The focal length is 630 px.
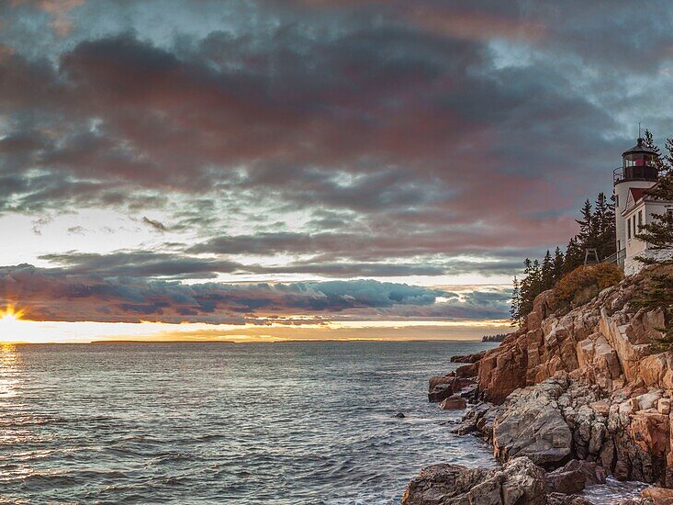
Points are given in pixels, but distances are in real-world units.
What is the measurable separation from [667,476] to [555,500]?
19.2 feet

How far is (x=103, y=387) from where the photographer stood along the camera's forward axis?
7712 cm

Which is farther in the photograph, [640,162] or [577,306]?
[640,162]

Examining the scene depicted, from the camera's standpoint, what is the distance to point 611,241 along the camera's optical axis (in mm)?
67815

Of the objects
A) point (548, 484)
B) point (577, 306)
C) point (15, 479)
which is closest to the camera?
point (548, 484)

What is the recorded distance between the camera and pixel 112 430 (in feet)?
140

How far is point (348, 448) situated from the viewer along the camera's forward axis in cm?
3531

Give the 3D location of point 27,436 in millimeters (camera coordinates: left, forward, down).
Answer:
(19800, 40409, 11790)

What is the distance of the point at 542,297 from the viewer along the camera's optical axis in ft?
174

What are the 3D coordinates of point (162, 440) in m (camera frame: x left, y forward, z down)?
(10.74, 38.79, 11.58)

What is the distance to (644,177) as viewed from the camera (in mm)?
53452

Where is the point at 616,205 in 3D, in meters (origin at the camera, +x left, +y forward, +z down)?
(-24.83, 55.28, -4.19)

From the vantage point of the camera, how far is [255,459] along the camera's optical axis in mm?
33024

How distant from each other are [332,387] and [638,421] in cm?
5229

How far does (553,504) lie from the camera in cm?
2004

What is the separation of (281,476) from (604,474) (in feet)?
46.3

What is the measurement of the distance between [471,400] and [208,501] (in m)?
30.0

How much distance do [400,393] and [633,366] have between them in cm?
3673

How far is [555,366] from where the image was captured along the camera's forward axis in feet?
129

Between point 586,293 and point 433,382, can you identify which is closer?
point 586,293

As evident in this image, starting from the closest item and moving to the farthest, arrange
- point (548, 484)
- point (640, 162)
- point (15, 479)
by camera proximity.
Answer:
1. point (548, 484)
2. point (15, 479)
3. point (640, 162)

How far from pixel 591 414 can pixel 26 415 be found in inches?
1711

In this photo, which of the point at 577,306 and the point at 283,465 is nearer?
the point at 283,465
